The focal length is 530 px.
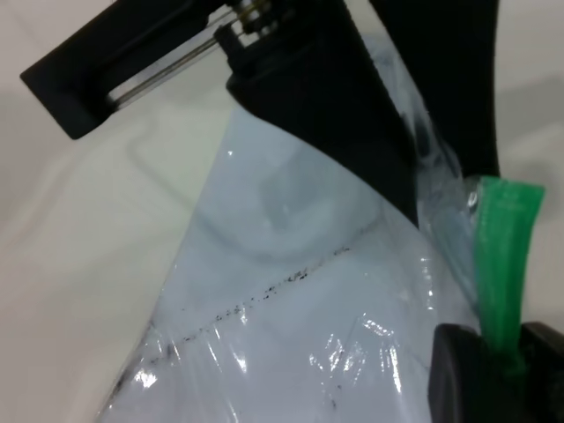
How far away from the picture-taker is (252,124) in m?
0.316

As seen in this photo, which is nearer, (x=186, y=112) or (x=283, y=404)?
(x=283, y=404)

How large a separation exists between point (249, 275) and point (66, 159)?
0.515 ft

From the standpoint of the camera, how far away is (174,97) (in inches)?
13.26

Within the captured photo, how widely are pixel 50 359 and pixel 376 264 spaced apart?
0.659ft

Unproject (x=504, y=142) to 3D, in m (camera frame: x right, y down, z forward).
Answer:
(0.112, -0.037, 0.267)

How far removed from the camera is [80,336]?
31.7 centimetres

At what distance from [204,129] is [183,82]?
0.037 m

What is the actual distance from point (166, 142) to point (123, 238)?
64 millimetres

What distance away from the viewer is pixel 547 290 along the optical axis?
24.5cm

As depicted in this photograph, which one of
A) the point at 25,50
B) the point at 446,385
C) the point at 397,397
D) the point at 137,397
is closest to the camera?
the point at 446,385

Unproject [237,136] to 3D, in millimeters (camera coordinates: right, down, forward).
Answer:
(-24, -47, 317)

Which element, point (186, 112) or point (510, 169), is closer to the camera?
point (510, 169)

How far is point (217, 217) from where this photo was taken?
1.002 ft

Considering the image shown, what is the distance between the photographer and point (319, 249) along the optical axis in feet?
0.903

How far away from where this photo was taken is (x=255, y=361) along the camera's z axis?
26.7cm

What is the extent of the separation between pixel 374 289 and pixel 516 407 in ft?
0.546

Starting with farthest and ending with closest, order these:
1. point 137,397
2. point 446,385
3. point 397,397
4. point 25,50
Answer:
point 25,50 > point 137,397 > point 397,397 > point 446,385

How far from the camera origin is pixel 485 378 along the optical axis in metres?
0.099

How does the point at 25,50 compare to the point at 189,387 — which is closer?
the point at 189,387

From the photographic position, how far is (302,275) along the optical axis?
0.892 feet

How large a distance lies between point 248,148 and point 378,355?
0.138m

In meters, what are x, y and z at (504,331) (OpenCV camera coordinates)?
(0.051, 0.026, 0.121)
